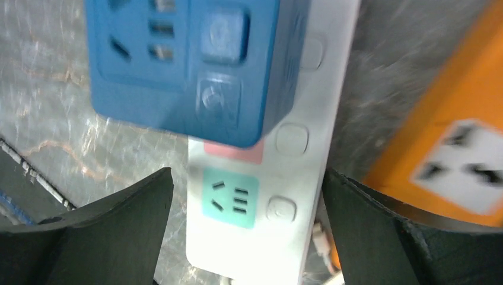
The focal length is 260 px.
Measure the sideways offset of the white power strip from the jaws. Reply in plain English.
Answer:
0.005 m to the right to line up with the white power strip.
